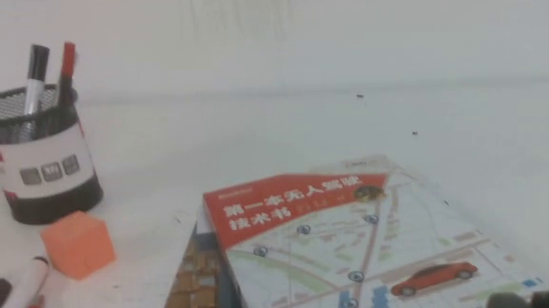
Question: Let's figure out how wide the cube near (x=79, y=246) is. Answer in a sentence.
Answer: To fit around the cube near (x=79, y=246), the fingers should spread 4.7 cm.

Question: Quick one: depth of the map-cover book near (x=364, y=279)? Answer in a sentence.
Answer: From where the picture was taken, the map-cover book near (x=364, y=279) is about 39.6 cm away.

